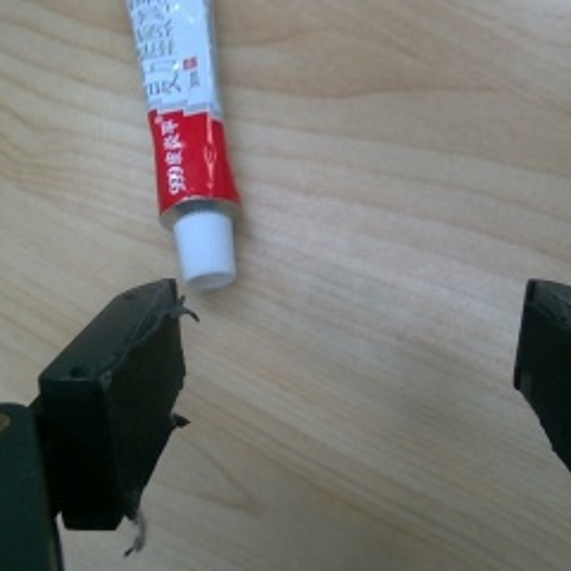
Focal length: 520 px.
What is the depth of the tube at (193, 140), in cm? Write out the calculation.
Real size ≈ 1.8 cm
Edge pixels: (156, 147), (224, 136)
Size in pixels = √((224 − 156)² + (147 − 136)²) = 69 px
Depth = focal length × real size ÷ size in pixels = 520 × 1.8 ÷ 69 = 13.6 cm
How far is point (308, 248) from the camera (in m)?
0.14
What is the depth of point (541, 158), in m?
0.15
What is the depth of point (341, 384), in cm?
13.5
